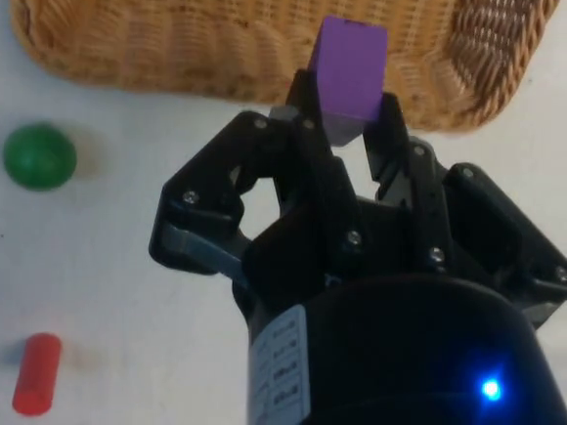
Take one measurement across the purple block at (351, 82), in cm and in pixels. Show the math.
Physical size ≈ 2.5 cm
Endpoints: (317, 78), (382, 86)
Apparent size = sqrt((382 - 317)^2 + (86 - 78)^2) = 65 px
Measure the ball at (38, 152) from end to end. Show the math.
Physical size ≈ 4.2 cm
Endpoints: (35, 124), (44, 189)
Apparent size = sqrt((44 - 35)^2 + (189 - 124)^2) = 66 px
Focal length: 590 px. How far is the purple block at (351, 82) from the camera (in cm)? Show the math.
Distance from the camera = focal length * physical size / apparent size = 590 * 2.5 / 65 = 22.7 cm
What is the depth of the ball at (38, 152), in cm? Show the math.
Distance from the camera = focal length * physical size / apparent size = 590 * 4.2 / 66 = 37.5 cm
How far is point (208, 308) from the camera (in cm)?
50.4
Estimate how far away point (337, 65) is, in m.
0.226
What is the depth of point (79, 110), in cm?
39.6
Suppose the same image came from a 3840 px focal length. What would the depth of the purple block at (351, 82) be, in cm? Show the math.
Distance from the camera = focal length * physical size / apparent size = 3840 * 2.5 / 65 = 147.7 cm
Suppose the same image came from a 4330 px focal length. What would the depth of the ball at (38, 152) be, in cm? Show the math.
Distance from the camera = focal length * physical size / apparent size = 4330 * 4.2 / 66 = 275.5 cm
